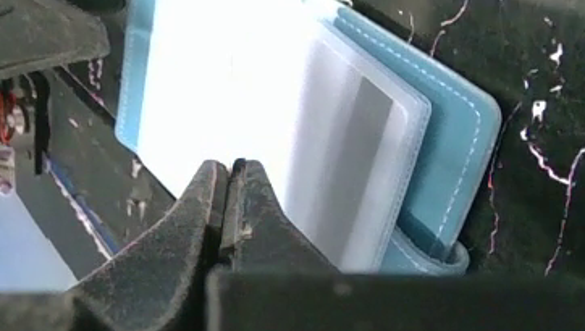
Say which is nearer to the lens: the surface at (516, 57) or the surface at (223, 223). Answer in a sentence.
That would be the surface at (223, 223).
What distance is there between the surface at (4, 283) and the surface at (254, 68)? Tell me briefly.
Somewhere around 0.459 metres.
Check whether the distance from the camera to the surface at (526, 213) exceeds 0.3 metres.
No.
